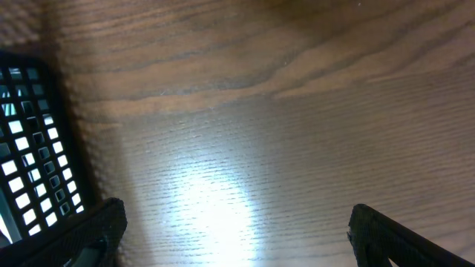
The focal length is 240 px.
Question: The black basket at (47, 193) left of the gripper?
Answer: yes

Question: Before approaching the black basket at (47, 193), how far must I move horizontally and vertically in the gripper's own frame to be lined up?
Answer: 143 millimetres left and 47 millimetres down.

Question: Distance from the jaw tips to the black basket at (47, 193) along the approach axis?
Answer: Approx. 72 millimetres.

